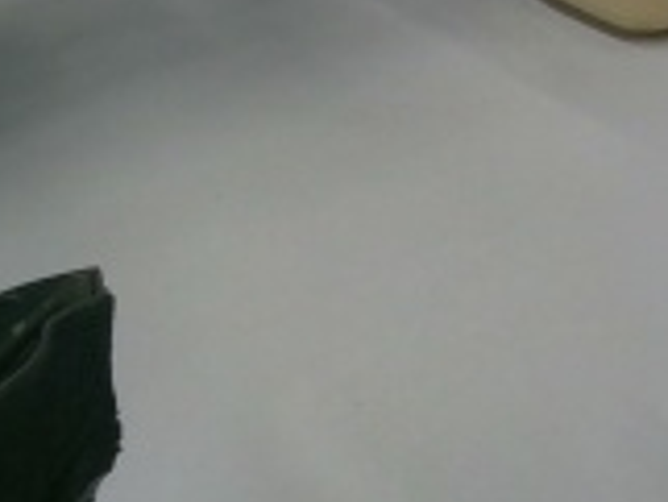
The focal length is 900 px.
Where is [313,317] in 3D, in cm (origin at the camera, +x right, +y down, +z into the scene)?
(-0.5, 1.8, 24.3)

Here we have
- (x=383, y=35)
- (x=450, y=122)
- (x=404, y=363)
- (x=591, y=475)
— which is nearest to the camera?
(x=591, y=475)

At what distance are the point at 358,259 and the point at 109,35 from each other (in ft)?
0.621

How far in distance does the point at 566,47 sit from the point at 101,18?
7.96 inches

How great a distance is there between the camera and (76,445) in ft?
0.284

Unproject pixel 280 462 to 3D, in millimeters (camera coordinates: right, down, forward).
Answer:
(-12, 49, 208)

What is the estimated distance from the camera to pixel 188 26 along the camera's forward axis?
38.6cm

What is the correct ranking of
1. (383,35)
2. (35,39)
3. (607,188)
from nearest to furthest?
1. (607,188)
2. (383,35)
3. (35,39)

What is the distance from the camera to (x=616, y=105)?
0.989 feet

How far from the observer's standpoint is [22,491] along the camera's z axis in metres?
0.078

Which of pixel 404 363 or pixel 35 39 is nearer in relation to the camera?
pixel 404 363

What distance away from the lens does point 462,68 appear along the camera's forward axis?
333 mm

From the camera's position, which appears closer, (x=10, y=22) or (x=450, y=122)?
(x=450, y=122)

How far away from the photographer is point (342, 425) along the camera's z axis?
21.4 centimetres

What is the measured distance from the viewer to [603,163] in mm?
278

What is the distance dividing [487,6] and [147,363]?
0.700ft

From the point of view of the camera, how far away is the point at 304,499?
20.0cm

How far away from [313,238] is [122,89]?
0.126 m

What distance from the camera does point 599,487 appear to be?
0.627 feet

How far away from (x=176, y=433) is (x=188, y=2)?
243 millimetres

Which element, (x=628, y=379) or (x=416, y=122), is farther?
(x=416, y=122)

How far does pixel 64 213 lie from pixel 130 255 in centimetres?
3.5

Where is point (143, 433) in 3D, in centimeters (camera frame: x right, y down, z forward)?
(-4.6, 4.4, 22.1)
